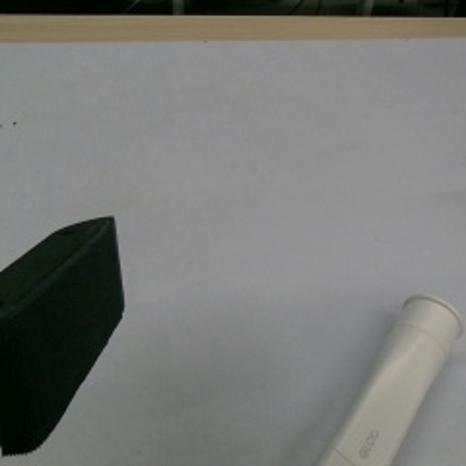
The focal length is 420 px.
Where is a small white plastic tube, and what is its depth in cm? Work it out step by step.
Location: (397, 387)
Endpoints: (372, 378), (419, 404)
Apparent size = √((419 − 372)² + (404 − 378)²) = 54 px
Physical size ≈ 2.0 cm
Distance = focal length × physical size ÷ apparent size = 420 × 2.0 ÷ 54 = 15.6 cm
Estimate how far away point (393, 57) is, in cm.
38.2
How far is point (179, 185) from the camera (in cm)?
24.0
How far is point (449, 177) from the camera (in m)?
0.278
